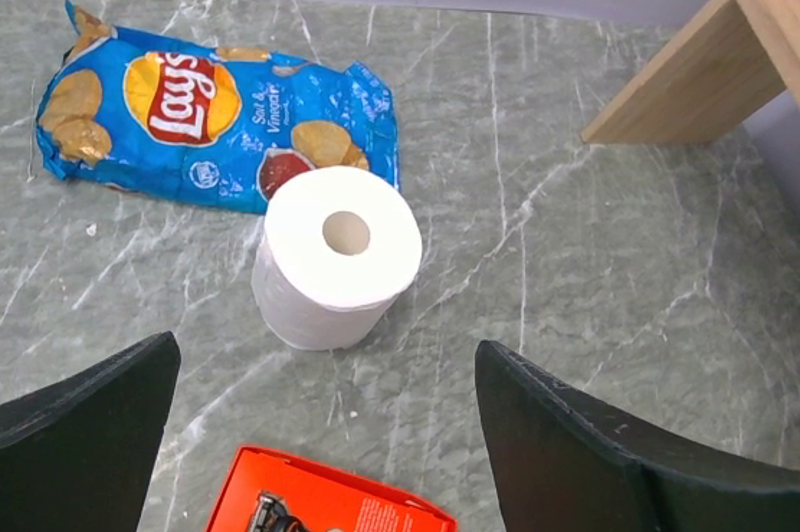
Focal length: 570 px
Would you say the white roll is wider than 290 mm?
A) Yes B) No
B

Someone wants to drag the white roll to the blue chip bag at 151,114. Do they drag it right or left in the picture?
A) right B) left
B

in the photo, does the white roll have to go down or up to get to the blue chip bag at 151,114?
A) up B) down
A

